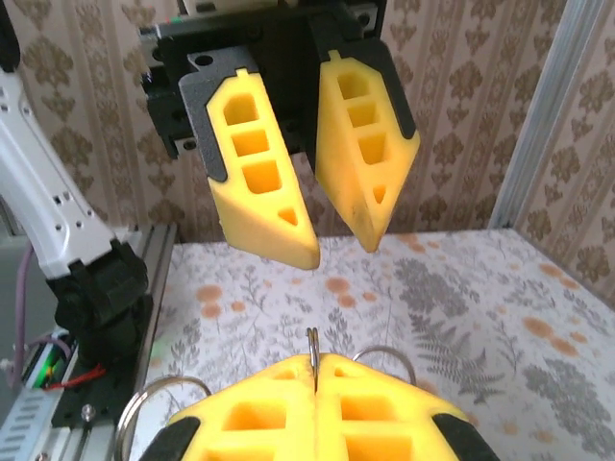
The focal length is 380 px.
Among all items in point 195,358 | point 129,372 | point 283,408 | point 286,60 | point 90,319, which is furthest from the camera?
point 195,358

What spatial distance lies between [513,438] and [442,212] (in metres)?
0.53

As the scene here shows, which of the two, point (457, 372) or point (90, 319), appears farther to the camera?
point (457, 372)

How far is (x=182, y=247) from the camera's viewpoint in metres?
0.67

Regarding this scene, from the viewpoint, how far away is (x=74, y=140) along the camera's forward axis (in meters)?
0.63

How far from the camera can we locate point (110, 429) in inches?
14.96

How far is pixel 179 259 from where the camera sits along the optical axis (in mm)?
642

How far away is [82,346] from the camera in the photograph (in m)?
0.41

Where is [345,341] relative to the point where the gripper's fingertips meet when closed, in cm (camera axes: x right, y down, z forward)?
(4.6, 11.5, 41.5)

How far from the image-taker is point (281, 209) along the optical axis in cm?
11.2

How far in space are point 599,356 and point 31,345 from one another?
0.75 metres

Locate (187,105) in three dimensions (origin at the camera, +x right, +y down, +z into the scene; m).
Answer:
(-0.038, -0.039, 0.117)

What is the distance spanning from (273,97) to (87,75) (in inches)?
22.58

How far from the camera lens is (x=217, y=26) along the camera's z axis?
0.13 m

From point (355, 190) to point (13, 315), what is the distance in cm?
58.3

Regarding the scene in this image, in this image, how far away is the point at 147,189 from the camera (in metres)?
0.69

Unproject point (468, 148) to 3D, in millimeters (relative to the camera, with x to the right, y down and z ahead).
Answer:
(329, -170, 776)

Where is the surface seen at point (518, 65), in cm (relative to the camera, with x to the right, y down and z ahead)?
(39.4, -31.1, 70.3)

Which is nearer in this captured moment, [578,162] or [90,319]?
[90,319]

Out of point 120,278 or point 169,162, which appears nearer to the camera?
point 120,278

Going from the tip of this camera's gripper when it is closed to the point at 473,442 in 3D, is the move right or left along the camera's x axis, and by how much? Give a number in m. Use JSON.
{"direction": "right", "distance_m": 0.023}

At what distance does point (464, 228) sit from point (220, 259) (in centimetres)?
57.4

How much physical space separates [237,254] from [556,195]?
640mm

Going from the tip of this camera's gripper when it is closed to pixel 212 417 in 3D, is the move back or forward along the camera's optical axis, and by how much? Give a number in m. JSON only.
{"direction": "back", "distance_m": 0.030}

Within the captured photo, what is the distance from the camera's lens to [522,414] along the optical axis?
42.8cm

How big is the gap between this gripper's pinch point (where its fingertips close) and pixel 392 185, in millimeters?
62

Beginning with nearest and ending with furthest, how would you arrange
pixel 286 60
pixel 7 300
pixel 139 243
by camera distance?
1. pixel 286 60
2. pixel 7 300
3. pixel 139 243
